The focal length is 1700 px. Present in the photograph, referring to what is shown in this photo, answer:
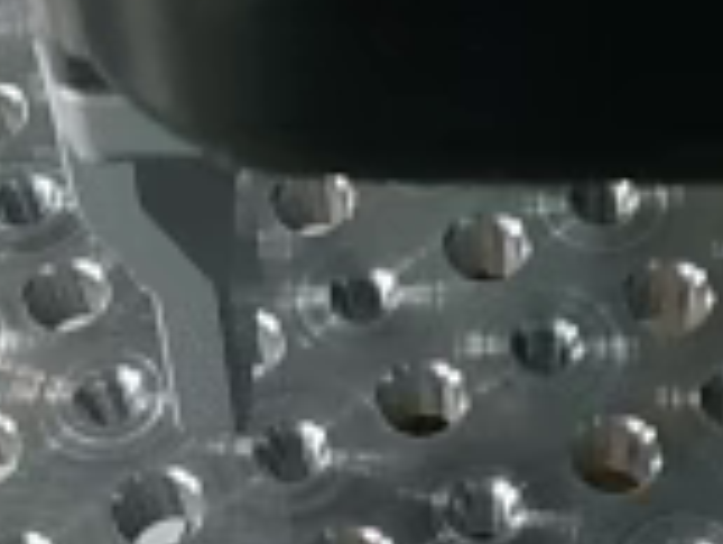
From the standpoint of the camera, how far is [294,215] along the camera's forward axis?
0.186 metres

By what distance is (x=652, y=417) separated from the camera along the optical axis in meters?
0.168

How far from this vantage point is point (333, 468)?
0.548 feet

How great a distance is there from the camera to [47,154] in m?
0.193

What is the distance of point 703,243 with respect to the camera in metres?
0.180

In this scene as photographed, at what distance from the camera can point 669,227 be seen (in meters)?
0.181

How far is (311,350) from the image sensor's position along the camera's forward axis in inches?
6.90

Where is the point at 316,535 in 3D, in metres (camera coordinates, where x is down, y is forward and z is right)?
(0.025, 0.163, -0.004)

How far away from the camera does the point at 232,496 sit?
16.6cm

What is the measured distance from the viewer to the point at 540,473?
0.165 meters
